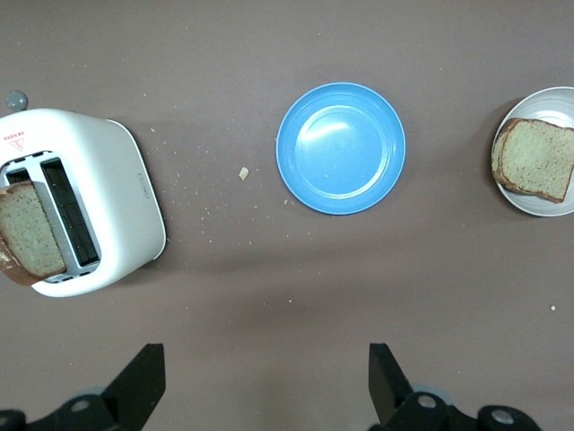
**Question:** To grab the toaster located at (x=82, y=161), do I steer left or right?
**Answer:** left

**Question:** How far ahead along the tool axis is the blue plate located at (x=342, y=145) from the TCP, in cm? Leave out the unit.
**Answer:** 39

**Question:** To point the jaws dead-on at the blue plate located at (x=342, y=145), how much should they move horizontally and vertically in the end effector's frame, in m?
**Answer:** right by 0.09 and up by 0.14

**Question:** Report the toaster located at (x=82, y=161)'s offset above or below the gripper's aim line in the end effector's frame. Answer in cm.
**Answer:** up by 11

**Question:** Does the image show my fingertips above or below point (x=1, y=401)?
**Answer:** above

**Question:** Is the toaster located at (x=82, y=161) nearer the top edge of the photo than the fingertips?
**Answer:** yes

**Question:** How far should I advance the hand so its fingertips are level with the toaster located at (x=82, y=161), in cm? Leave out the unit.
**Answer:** 24

